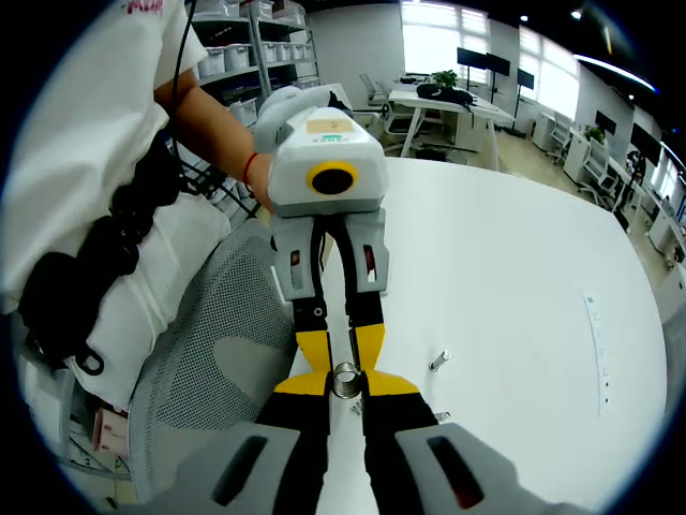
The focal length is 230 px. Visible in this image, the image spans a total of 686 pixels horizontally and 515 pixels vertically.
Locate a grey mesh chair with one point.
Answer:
(213, 387)

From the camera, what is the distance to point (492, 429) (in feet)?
0.66

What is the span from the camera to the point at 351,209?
0.520 ft

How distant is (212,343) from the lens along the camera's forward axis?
251 mm

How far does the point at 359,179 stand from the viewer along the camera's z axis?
0.12 m

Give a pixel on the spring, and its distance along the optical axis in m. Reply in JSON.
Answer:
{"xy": [345, 376], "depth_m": 0.115}

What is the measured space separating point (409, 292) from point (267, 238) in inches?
9.43

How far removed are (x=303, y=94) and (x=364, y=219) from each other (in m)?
0.10

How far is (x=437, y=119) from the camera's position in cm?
275.6

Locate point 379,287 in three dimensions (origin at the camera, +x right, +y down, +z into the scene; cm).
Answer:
(2.3, 1.5, 15.7)

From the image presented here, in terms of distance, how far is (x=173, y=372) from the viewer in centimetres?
19.2

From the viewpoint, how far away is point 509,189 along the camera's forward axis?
1.748 feet

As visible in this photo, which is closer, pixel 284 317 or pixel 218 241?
pixel 218 241

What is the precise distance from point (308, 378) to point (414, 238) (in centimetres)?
38.8

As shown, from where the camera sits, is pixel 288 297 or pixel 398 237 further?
pixel 398 237

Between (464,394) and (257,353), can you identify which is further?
(257,353)

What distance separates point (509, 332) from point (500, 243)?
0.21 meters

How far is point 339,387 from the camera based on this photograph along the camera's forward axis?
11.3 centimetres

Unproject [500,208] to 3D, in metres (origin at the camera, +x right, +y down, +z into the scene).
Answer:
(0.397, -0.149, 0.478)
